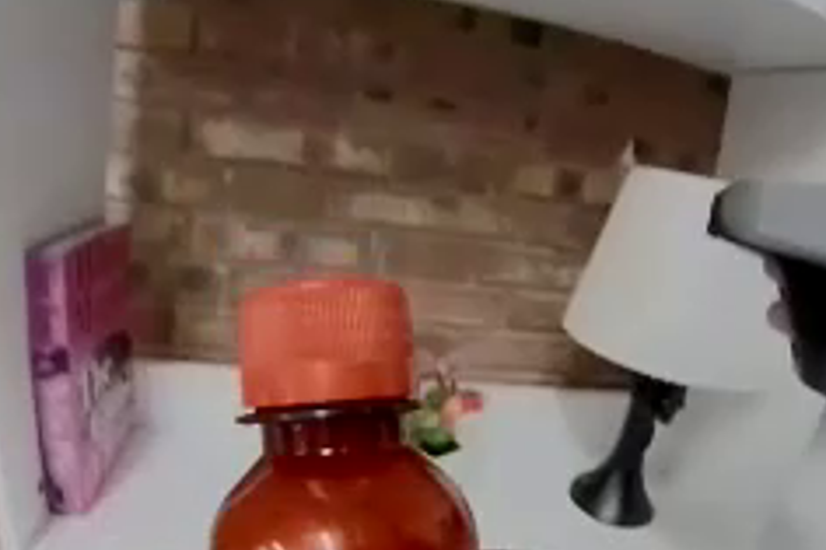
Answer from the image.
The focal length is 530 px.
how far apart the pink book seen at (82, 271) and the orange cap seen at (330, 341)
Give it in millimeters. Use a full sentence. The Euclidean distance from the pink book seen at (82, 271) to the orange cap seen at (330, 341) measures 378 mm.
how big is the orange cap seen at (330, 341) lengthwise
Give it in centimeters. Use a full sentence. The estimate for the length of the orange cap seen at (330, 341) is 2.8 cm.
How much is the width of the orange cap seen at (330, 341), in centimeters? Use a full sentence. To grasp the orange cap seen at (330, 341), the gripper must open about 1.9 cm.
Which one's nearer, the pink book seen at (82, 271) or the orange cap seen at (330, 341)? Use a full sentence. From the camera's viewpoint, the closer of the pink book seen at (82, 271) and the orange cap seen at (330, 341) is the orange cap.
